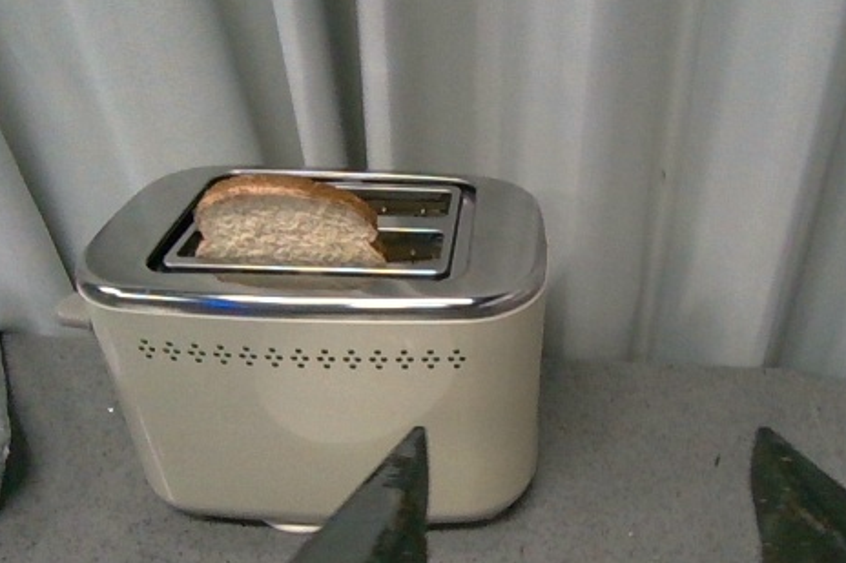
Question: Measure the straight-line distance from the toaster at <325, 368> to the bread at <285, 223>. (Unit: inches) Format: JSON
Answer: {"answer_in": 3.1}

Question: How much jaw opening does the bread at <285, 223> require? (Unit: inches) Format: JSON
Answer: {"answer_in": 1.8}

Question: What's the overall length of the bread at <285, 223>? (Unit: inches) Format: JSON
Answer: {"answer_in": 3.6}

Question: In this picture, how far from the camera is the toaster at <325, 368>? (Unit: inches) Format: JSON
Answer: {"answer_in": 14.8}

